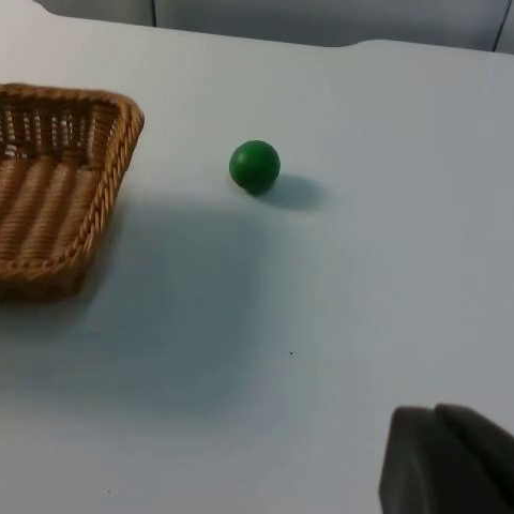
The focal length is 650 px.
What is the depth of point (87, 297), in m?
0.502
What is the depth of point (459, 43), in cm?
74.3
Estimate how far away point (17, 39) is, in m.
0.769
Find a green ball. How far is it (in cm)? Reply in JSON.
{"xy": [254, 163], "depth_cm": 54.7}
